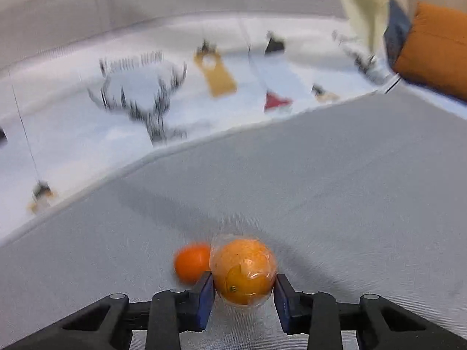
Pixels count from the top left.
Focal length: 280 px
[request] Check whether the width of the wrapped orange fruit is under 17 mm. Reply YES or NO. If it isn't there, say can't see it.
[reply] NO
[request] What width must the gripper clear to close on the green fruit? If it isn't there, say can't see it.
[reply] can't see it
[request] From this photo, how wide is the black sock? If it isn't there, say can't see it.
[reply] can't see it
